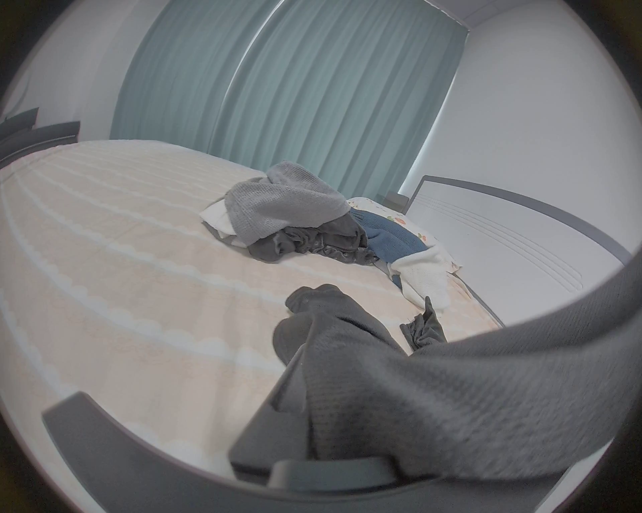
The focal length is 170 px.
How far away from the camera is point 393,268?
0.347 metres

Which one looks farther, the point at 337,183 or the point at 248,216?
the point at 337,183

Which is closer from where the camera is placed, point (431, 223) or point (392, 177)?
point (431, 223)

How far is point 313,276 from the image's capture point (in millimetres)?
257

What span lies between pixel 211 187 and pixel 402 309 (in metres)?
0.532

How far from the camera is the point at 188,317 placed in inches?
4.70

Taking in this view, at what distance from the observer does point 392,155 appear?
1.305 meters

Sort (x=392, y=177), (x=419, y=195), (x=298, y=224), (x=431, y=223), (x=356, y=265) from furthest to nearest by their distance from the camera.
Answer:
1. (x=392, y=177)
2. (x=419, y=195)
3. (x=431, y=223)
4. (x=356, y=265)
5. (x=298, y=224)

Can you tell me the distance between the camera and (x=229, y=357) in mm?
111

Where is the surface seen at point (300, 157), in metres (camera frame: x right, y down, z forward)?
(-0.161, -0.809, 1.292)

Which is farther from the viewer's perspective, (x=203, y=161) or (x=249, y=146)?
(x=249, y=146)

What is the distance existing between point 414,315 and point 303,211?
0.257 metres

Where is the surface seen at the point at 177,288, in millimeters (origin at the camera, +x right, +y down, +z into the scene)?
(-136, 31, 135)

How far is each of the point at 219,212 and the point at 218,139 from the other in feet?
4.973

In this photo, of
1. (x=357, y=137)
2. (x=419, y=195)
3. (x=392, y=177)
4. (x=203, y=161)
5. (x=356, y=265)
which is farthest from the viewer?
(x=392, y=177)

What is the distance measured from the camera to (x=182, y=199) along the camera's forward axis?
28.0 cm

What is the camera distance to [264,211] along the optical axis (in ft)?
0.710

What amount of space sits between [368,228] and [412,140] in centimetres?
145.4

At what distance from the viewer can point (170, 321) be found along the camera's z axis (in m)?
0.107

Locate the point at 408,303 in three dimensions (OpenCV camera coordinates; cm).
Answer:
(16.8, 9.0, 30.2)

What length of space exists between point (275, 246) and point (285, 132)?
4.551 ft

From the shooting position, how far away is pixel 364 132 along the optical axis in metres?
1.210

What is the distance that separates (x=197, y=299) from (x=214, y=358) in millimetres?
60
